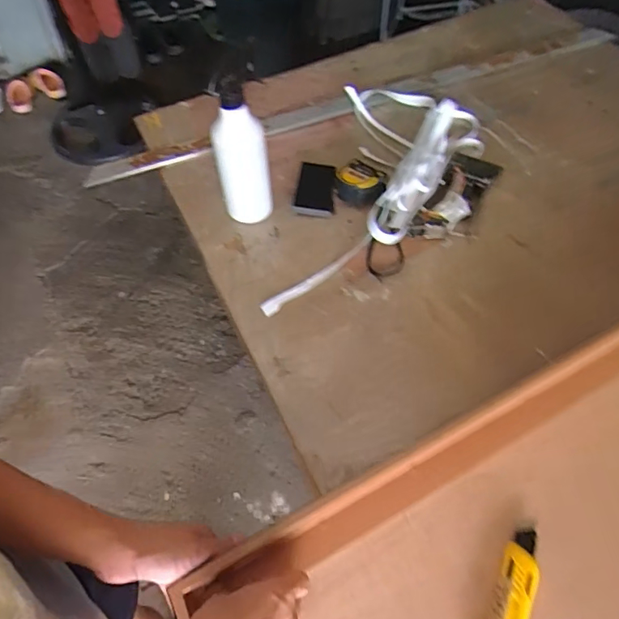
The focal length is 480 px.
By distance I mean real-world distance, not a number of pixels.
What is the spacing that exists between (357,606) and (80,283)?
1.446 metres

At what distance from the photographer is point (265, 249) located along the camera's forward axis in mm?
695

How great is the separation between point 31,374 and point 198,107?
3.277ft

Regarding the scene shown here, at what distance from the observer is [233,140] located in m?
0.611

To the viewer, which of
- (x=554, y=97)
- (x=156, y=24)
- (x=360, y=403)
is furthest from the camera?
(x=156, y=24)

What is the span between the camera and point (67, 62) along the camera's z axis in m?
2.127

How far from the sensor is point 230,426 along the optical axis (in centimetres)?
132.7

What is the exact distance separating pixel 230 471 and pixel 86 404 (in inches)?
18.18

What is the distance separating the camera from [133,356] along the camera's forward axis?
1452 mm

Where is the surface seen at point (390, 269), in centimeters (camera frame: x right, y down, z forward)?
(11.2, -5.6, 66.5)

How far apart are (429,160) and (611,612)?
58.8 cm

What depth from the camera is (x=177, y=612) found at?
0.411m

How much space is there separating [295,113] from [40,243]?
1237mm

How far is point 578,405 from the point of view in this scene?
542 millimetres

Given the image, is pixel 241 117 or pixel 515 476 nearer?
pixel 515 476

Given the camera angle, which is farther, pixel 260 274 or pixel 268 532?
pixel 260 274

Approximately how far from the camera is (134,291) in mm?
1581

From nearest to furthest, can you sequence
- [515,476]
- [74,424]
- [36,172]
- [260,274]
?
[515,476] → [260,274] → [74,424] → [36,172]

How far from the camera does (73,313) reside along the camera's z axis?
1536 millimetres

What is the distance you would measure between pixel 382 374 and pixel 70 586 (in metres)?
0.385

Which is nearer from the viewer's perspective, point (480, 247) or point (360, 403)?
point (360, 403)

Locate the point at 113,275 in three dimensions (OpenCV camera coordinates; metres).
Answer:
(-0.657, -0.115, 1.600)

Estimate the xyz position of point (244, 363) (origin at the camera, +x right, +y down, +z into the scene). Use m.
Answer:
(-0.195, 0.161, 1.428)
